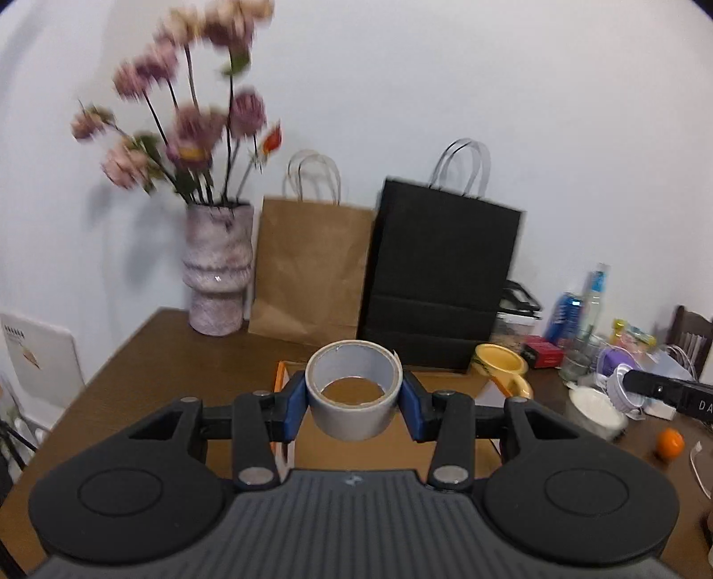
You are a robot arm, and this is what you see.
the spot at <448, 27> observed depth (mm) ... 489
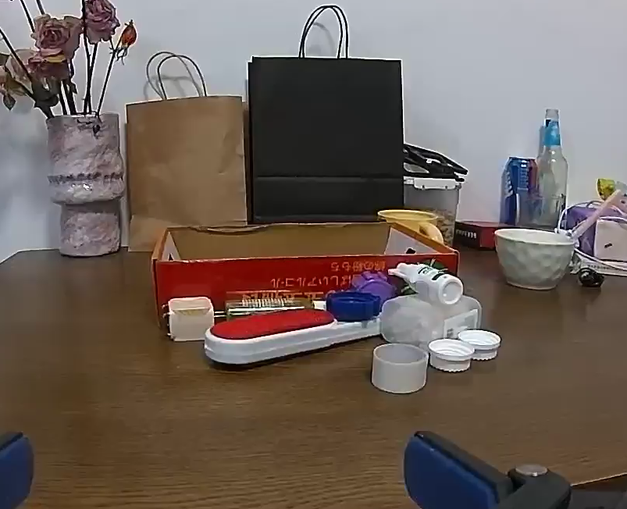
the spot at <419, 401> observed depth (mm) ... 439
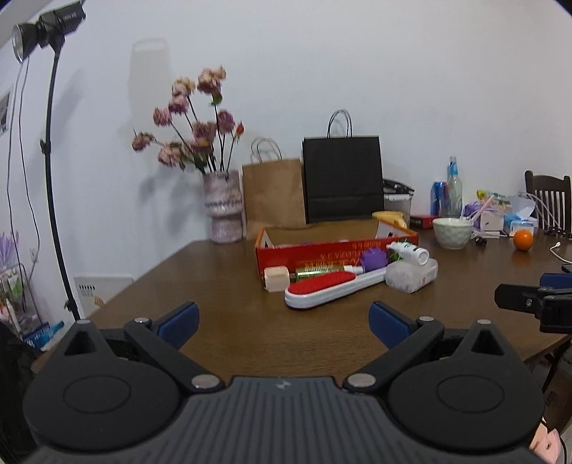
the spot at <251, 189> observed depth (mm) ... 913
